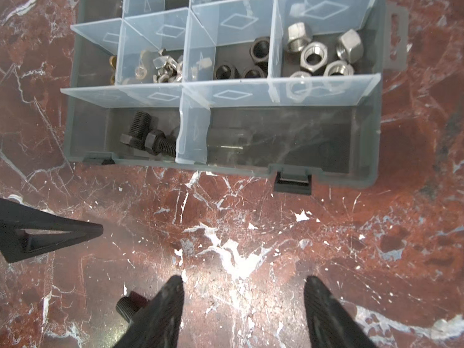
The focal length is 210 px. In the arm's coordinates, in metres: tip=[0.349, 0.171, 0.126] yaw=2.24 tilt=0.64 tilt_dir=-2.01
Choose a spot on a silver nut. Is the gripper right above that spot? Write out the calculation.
Silver nut: pixel (337, 68)
Where the gripper would land: (276, 231)
Gap right in the picture: about 0.059 m
Gap up in the picture: about 0.139 m
Picture right, in the arm's axes = (cos(yaw), sin(yaw)) = (cos(2.24), sin(2.24)) = (-0.620, 0.784)
Picture up, in the arm's axes = (-sin(yaw), cos(yaw)) = (-0.784, -0.620)
Move = gap right * picture right + gap up * picture up = 0.059 * (-0.620, 0.784) + 0.139 * (-0.784, -0.620) = (-0.146, -0.040) m
Goal = tip + move = (0.349, 0.171) + (-0.146, -0.040) = (0.203, 0.131) m
Distance to move = sqrt((-0.146)^2 + (-0.040)^2) = 0.151 m
Lined up (within 0.02 m)? 0.151 >= 0.02, so no
